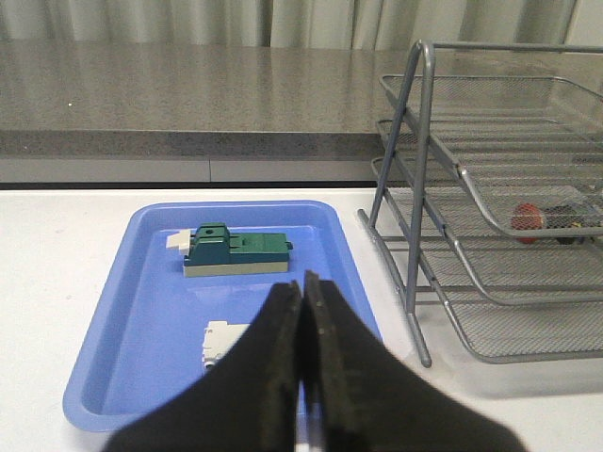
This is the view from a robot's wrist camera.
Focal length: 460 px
Need the farther of the surface at column 56, row 137 and the surface at column 138, row 284 from the camera. Reply in plain English.
Of the two, the surface at column 56, row 137 and the surface at column 138, row 284, the farther is the surface at column 56, row 137.

Which of these two is further from the camera: the surface at column 569, row 314, the surface at column 567, row 128? Reply in plain English.
Of the pair the surface at column 569, row 314 and the surface at column 567, row 128, the one farther out is the surface at column 567, row 128.

Which is closer: the surface at column 26, row 429, the surface at column 543, row 288? Reply in plain English.
Weighing the surface at column 26, row 429 against the surface at column 543, row 288 for camera distance, the nearer is the surface at column 26, row 429.

how far away is the surface at column 138, row 284 from the surface at column 26, row 429
Answer in millimeters. Reply in plain English.
The actual distance between the surface at column 26, row 429 and the surface at column 138, row 284 is close to 175 mm.

Could you estimate how far the surface at column 473, row 331 is from the camera (millimeters)? Reply in plain English.
The depth of the surface at column 473, row 331 is 460 mm.

Let me check the distance from the surface at column 569, row 314 to the surface at column 473, row 331. Answer in millimeters. Reply in plain English.
The estimated distance from the surface at column 473, row 331 to the surface at column 569, row 314 is 107 mm.

